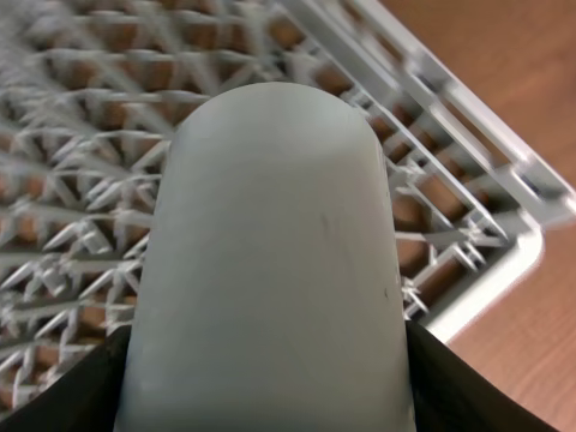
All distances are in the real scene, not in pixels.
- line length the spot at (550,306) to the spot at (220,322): 13.4 inches
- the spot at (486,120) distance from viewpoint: 9.5 inches
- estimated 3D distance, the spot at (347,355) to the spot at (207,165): 2.0 inches
